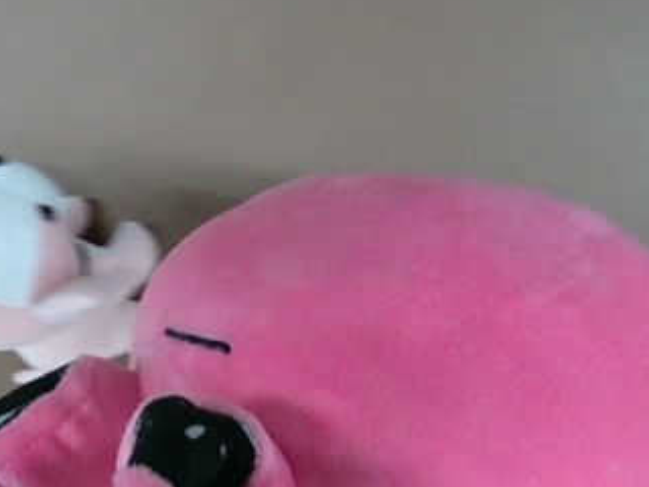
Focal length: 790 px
- What distance separates point (234, 412) from the camera? In m, please.
- I'd say 0.160 meters.
- Work out which of point (422, 205) and point (120, 96) is closer to the camera.
- point (422, 205)
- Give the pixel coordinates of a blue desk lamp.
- No blue desk lamp in view, so I can't say.
- Give a pixel on a pink toy, and its distance along the optical axis in m.
- (461, 406), 0.183 meters
